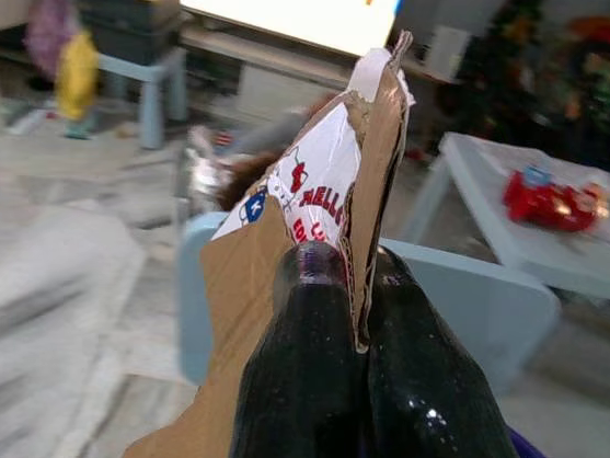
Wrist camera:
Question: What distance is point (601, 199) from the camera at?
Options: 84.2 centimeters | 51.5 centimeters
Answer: 84.2 centimeters

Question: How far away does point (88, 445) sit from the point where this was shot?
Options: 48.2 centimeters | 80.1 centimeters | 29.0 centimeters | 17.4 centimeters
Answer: 80.1 centimeters

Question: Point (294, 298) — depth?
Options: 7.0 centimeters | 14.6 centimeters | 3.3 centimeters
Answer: 7.0 centimeters

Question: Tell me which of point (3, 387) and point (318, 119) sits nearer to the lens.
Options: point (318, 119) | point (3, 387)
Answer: point (318, 119)

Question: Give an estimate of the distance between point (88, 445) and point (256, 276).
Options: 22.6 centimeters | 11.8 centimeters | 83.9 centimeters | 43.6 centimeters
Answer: 83.9 centimeters

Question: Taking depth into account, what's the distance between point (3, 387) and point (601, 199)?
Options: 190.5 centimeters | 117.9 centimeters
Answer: 117.9 centimeters

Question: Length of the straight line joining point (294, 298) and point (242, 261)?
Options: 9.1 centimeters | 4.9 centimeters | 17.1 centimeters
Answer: 9.1 centimeters

